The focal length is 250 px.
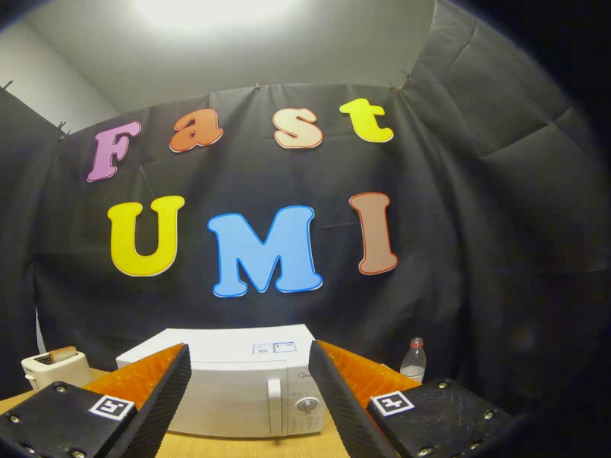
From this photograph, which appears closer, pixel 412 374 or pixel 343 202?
pixel 412 374

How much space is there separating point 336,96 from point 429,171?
1.714 ft

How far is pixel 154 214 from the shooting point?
741 millimetres

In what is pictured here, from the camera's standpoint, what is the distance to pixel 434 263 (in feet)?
2.48

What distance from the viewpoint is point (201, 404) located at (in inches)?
11.99

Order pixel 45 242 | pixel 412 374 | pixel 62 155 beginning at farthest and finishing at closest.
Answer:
pixel 62 155 > pixel 45 242 > pixel 412 374

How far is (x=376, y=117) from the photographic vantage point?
913 mm

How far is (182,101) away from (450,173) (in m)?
1.15

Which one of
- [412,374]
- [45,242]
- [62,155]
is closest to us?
[412,374]

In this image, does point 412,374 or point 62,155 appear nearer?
point 412,374

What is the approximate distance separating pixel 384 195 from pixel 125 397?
86.7cm

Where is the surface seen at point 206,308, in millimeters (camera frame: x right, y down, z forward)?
(-302, 287, 690)

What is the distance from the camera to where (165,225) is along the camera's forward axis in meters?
0.73

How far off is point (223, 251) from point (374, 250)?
478 millimetres

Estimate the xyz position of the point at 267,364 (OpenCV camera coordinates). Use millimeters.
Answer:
(-52, 255, 350)

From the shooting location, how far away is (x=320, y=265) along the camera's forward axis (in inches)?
29.73

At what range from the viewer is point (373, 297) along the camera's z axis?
74.8 centimetres

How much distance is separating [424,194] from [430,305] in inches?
16.88

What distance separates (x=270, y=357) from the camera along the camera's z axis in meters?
0.38

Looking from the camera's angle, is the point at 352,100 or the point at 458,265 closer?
the point at 458,265

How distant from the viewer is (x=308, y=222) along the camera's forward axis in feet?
2.56

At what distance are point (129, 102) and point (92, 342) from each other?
100.76 inches

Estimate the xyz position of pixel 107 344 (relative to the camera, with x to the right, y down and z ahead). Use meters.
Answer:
(-0.682, 0.473, 0.579)
